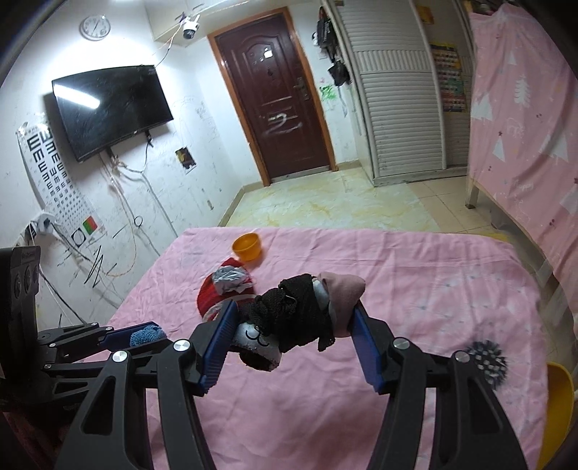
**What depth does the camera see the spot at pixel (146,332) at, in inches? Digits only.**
5.5

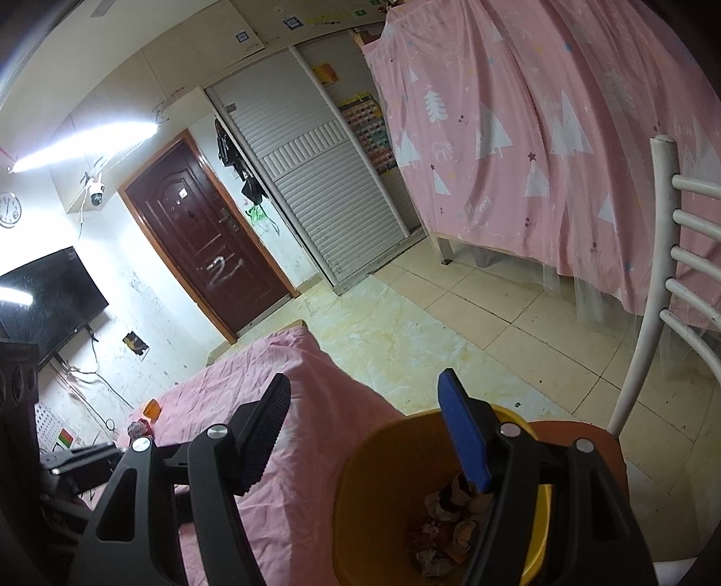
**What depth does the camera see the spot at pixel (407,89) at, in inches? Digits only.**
41.8

